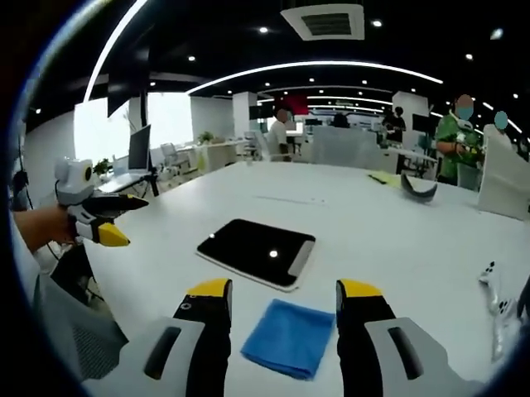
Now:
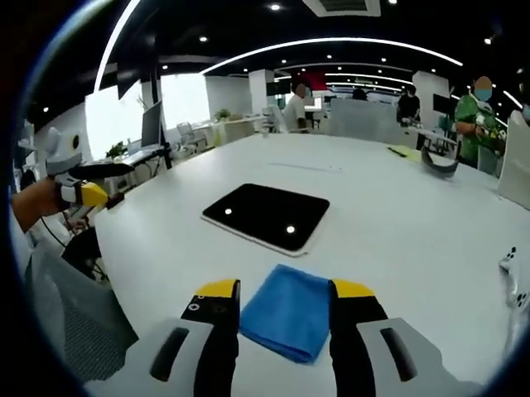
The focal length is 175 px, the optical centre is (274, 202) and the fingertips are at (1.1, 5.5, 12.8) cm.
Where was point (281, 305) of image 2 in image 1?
[280, 335]
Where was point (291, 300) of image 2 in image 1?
[289, 331]
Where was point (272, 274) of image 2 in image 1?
[269, 308]
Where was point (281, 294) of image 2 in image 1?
[280, 326]
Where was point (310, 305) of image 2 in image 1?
[307, 333]
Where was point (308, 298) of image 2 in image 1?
[304, 327]
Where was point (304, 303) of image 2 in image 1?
[301, 332]
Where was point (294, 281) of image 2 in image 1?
[290, 315]
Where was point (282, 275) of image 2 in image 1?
[279, 310]
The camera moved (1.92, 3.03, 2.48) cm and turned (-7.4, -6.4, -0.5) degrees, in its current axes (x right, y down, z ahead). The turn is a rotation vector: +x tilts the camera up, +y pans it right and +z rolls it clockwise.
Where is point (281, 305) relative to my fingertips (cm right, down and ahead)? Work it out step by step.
Same point in image 1: (280, 335)
Lens distortion: noticeable, but triangulation still works here
Corrected for the turn = (280, 335) rotated by (7.4, 6.4, 0.5) degrees = (297, 303)
Parallax in x = 297 - 281 = 16 px
Pixels from centre = 297 - 274 = 23 px
Depth = (focal length · move right - pixels from centre · move ahead) / parallax = (175 · 1.92 - 23 · 2.48) / 16 = (336 - 57.04) / 16 = 278.96 / 16 = 17.4 cm
Right of the camera ≈ 0.8 cm
Down from the camera ≈ 11.7 cm
From the fingertips = (right, down, depth) - fingertips = (0.8, 11.7, 17.4) - (1.1, 5.5, 12.8) = (-0.3, 6.2, 4.6) cm
Between the fingers? no
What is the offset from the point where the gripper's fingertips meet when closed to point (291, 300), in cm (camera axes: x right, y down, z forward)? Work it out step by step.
Same point in image 1: (289, 331)
Lens distortion: noticeable, but triangulation still works here
Corrected for the turn = (289, 331) rotated by (7.4, 6.4, 0.5) degrees = (306, 301)
Parallax in x = 306 - 291 = 15 px
Pixels from centre = 306 - 274 = 32 px
Depth = (focal length · move right - pixels from centre · move ahead) / parallax = (175 · 1.92 - 32 · 2.48) / 15 = (336 - 79.36) / 15 = 256.64 / 15 = 17.1 cm
Right of the camera ≈ 1.9 cm
Down from the camera ≈ 10.9 cm
From the fingertips = (right, down, depth) - fingertips = (1.9, 10.9, 17.1) - (1.1, 5.5, 12.8) = (0.8, 5.4, 4.3) cm
Between the fingers? no
